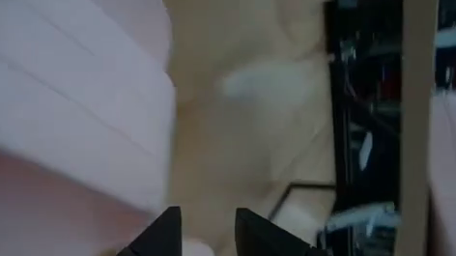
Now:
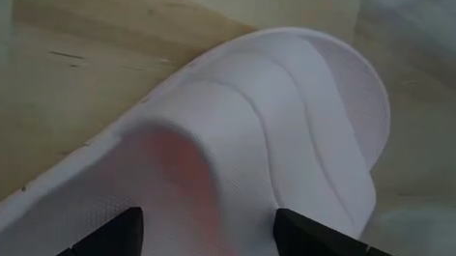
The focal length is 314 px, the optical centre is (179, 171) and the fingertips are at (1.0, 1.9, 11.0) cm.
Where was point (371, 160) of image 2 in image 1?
[162, 58]
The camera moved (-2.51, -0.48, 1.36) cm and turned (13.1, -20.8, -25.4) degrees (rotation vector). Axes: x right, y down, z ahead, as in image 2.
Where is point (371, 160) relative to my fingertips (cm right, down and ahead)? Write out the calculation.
In image 1: (162, 58)
Lens distortion: small
Without the rotation = (162, 58) rotated by (-13.1, 20.8, 25.4) degrees = (310, 157)
Disparity in x = 310 − 371 = -61 px
Pixels from centre = 310 − 179 = 131 px
Depth = (focal length × move right − pixels from centre × move ahead) ÷ disparity = (314 × (-2.51) − 131 × 1.36) ÷ (-61) = (-788.14 − 178.16) ÷ (-61) = -966.3 ÷ (-61) = 15.8 cm
Right of the camera = (x − centre x) × depth ÷ focal length = (371 − 179) × 15.8 ÷ 314 = 9.7 cm
Down from the camera = (y − centre y) × depth ÷ focal length = (160 − 171) × 15.8 ÷ 314 = -0.6 cm
Offset = (right, down, depth) − fingertips = (9.7, -0.6, 15.8) − (1.0, 1.9, 11.0) = (8.7, -2.5, 4.8) cm
Would the fingertips close on that exact spot? no
